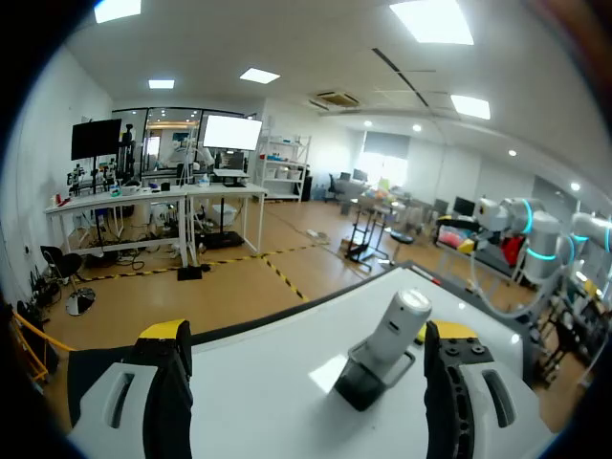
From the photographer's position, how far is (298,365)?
295mm

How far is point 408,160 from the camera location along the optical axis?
15.310 ft

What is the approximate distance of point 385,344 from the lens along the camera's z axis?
0.651 ft

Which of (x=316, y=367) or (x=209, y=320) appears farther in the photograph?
(x=209, y=320)

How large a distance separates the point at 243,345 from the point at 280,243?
2.370 meters

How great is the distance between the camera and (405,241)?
7.672 ft

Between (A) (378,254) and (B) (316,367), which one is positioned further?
(A) (378,254)

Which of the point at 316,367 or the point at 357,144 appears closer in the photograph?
the point at 316,367

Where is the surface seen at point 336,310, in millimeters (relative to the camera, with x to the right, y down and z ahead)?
(60, 173, 454)

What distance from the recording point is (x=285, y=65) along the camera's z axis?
7.452ft

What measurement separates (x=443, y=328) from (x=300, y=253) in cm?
241.9

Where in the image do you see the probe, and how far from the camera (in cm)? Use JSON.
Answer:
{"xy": [397, 326], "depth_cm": 18.9}

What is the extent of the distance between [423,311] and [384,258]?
9.160 feet

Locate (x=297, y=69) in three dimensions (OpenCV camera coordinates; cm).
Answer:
(-20.1, -263.6, 237.8)

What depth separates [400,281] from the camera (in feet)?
2.058

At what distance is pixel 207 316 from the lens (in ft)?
4.027

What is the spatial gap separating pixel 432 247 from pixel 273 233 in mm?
3321

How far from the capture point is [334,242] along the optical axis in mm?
3021
